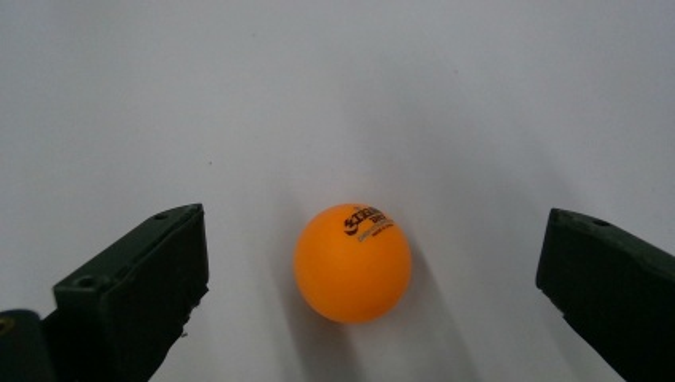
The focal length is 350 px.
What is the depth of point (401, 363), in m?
0.13
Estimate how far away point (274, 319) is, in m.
0.13
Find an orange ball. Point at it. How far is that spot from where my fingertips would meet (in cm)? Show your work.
Where the fingertips would meet: at (364, 211), depth ≈ 11.2 cm
Orange ball: at (352, 265), depth ≈ 10.3 cm
Ahead = object depth - fingertip depth = 10.3 - 11.2 = -0.9 cm
Right of the fingertips ≈ -0.4 cm
Down from the fingertips ≈ 1.6 cm
Total distance = √(ahead² + right² + down²) = √((-0.9)² + (-0.4)² + 1.6²) = 1.9 cm
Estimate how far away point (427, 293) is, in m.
0.14
